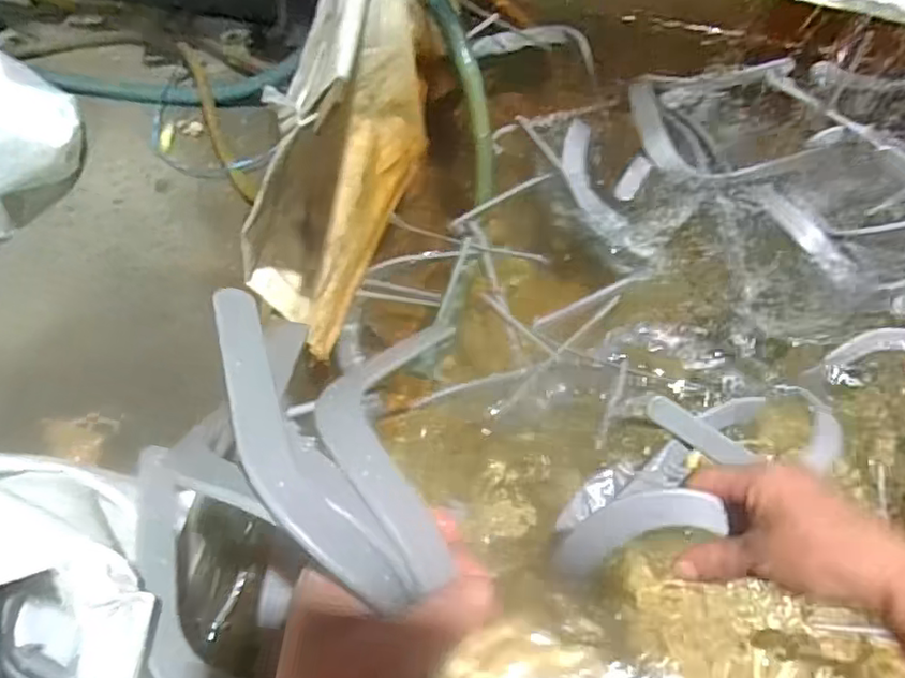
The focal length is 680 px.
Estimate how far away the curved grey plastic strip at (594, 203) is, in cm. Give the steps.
Edges: (573, 119), (645, 258)
True span ≈ 16.7 cm
Apparent span = √((645 − 573)² + (258 − 119)²) = 157 px
Distance = focal length × true span ÷ apparent span = 680 × 16.7 ÷ 157 = 72.3 cm
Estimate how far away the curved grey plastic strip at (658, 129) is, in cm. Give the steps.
Edges: (633, 82), (690, 176)
True span ≈ 12.0 cm
Apparent span = √((690 − 633)² + (176 − 82)²) = 110 px
Distance = focal length × true span ÷ apparent span = 680 × 12.0 ÷ 110 = 74.2 cm
